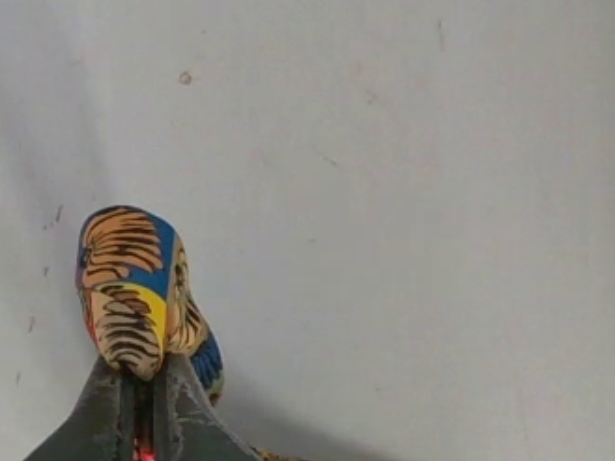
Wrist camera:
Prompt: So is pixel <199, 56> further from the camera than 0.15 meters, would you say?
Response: yep

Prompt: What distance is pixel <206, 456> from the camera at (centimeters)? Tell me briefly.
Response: Pixel <206, 456> is at a depth of 9.1 centimeters.

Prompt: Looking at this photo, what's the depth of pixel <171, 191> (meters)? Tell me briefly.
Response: The depth of pixel <171, 191> is 0.237 meters.

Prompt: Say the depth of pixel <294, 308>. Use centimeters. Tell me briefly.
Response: The z-distance from the camera to pixel <294, 308> is 26.5 centimeters.

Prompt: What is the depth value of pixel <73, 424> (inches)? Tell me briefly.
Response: The depth of pixel <73, 424> is 3.9 inches.

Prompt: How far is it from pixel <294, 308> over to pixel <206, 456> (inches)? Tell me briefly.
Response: From pixel <294, 308> to pixel <206, 456> it is 6.8 inches.

